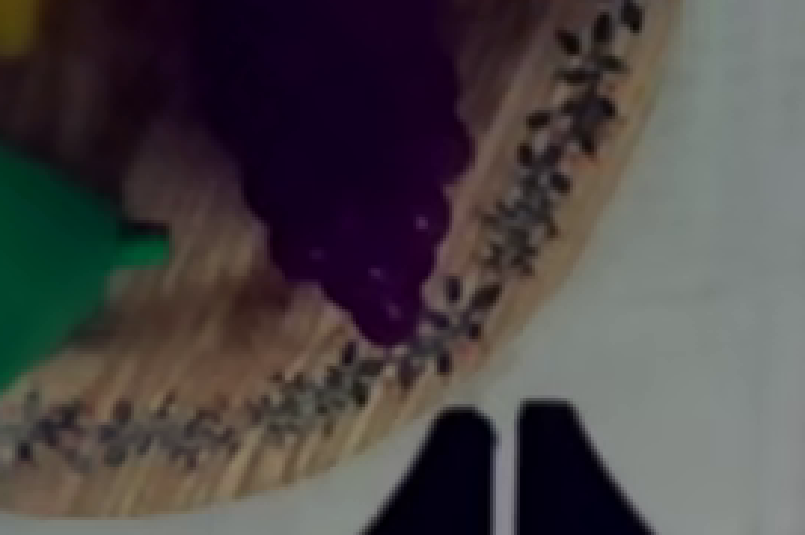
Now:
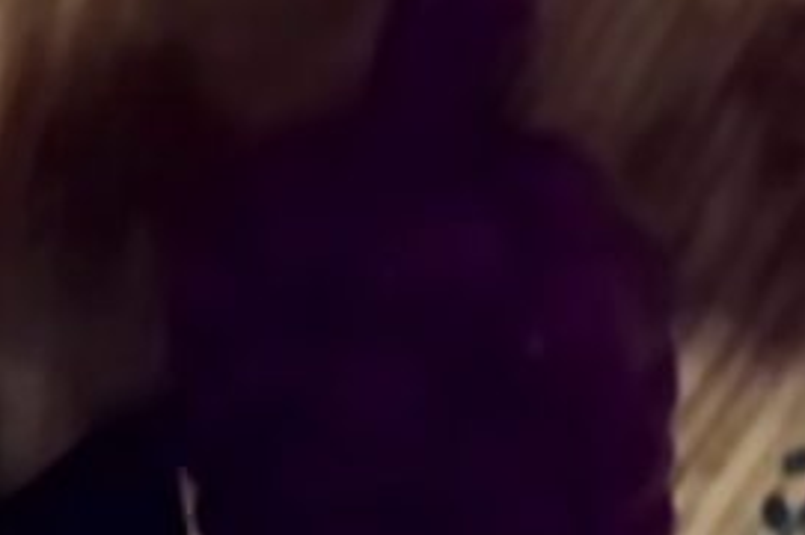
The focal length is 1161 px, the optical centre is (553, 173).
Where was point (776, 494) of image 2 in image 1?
[525, 143]
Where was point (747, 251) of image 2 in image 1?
out of view
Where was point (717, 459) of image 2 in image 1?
[486, 119]
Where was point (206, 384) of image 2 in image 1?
[219, 4]
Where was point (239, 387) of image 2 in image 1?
out of view
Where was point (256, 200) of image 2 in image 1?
out of view
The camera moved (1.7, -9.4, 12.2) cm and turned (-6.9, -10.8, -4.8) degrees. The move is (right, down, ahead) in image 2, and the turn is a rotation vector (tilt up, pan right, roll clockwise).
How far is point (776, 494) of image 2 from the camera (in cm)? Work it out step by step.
Match in image 1: (525, 143)
Lens distortion: too large to triangulate
Depth by eye ≈ 17.7 cm
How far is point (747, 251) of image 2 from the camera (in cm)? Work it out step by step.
Match in image 1: out of view, so can't triangulate
Depth by eye ≈ 16.5 cm
